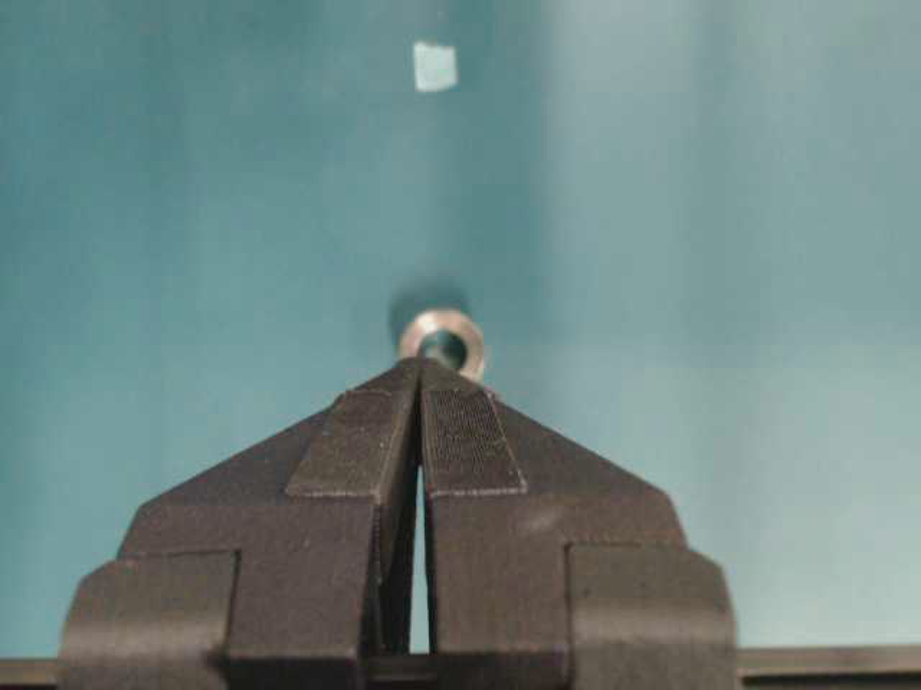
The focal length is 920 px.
[request] How far back from the lens is the washer at (441, 341)? I need it in centimeters. No need to be exact. Write numbers in words.
[reply] twenty-seven centimetres
[request] Depth reading at the scrap at (435, 65)? I need it in centimeters. No need to be exact. Write numbers in words.
[reply] twenty-six centimetres
